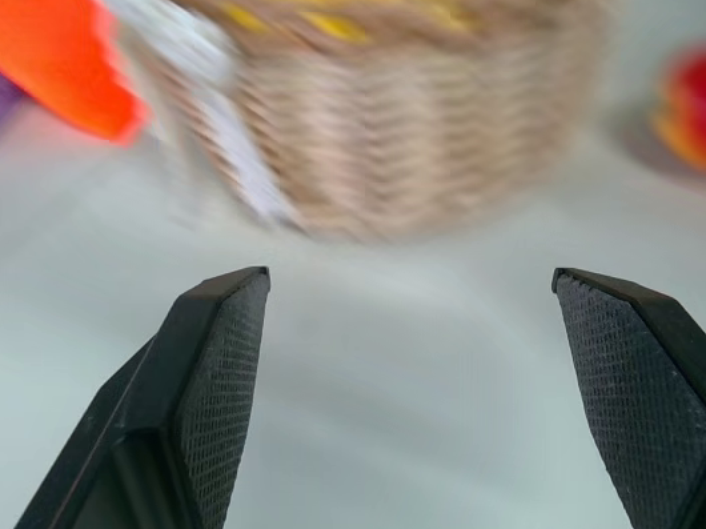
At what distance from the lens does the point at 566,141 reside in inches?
9.41

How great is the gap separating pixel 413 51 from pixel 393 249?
88 millimetres

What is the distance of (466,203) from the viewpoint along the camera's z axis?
0.715 ft

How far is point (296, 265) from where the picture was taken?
0.23 metres

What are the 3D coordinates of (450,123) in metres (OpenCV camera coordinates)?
(0.034, -0.049, 0.181)

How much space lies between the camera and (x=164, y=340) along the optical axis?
7.2 cm

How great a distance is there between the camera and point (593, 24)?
0.607 feet

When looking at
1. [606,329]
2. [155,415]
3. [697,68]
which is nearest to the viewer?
[155,415]

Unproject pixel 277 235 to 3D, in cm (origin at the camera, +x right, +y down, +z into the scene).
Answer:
(-3.4, -1.3, 23.7)

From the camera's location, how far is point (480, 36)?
0.516ft

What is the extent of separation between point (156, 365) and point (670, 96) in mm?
216

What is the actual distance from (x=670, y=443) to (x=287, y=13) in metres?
0.14

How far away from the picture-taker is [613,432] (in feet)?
0.27

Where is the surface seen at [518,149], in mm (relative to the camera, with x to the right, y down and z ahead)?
(66, -46, 207)

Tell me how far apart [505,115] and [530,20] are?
0.04 m

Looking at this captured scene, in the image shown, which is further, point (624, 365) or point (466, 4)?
point (466, 4)

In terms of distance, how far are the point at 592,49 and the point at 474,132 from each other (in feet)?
0.20

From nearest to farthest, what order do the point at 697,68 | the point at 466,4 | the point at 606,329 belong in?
the point at 606,329
the point at 466,4
the point at 697,68

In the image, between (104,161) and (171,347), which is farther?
(104,161)

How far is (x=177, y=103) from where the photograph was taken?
197 millimetres

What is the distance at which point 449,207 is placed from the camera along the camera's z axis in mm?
217

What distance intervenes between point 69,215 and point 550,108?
0.765 ft

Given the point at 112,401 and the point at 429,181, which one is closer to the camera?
the point at 112,401
